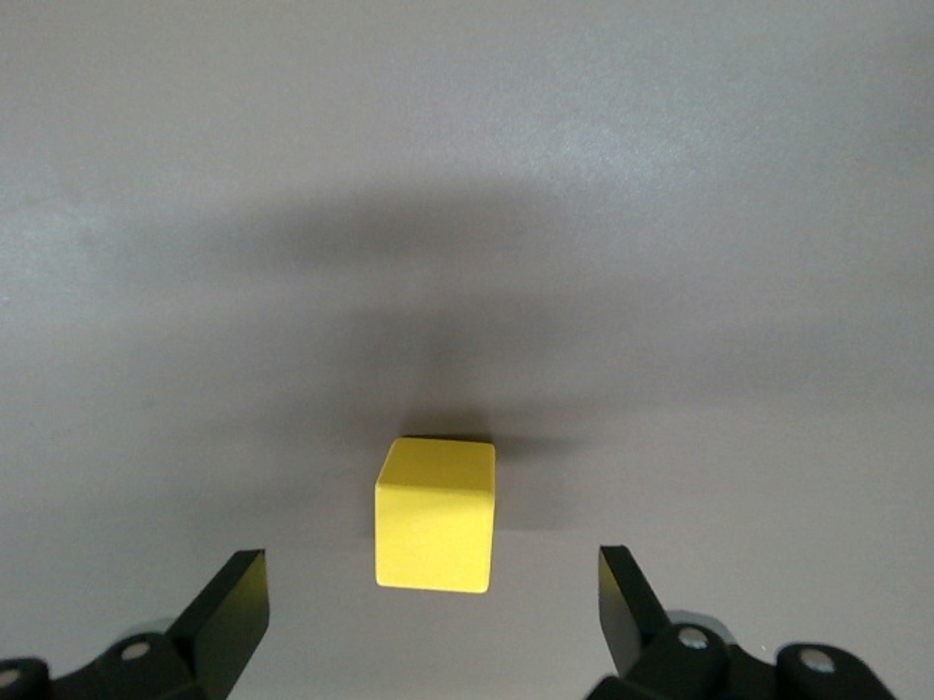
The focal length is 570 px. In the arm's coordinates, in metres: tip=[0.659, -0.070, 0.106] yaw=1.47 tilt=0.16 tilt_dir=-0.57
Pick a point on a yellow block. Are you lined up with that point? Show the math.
Yellow block: pixel (435, 484)
Spot straight below the gripper: (461, 417)
Gap right in the image ≈ -0.008 m
Gap up in the image ≈ -0.013 m
Image right, in the arm's axes = (cos(yaw), sin(yaw)) = (cos(1.47), sin(1.47)) = (0.101, 0.995)
Image up, in the arm's axes = (-sin(yaw), cos(yaw)) = (-0.995, 0.101)
Move = gap right · image right + gap up · image up = -0.008 · (0.101, 0.995) + (-0.013) · (-0.995, 0.101) = (0.012, -0.009) m
Goal = tip + move = (0.659, -0.070) + (0.012, -0.009) = (0.671, -0.079) m
Distance to move = √(0.012² + (-0.009)²) = 0.015 m
Lined up (within 0.02 m)? 0.015 < 0.02, so yes
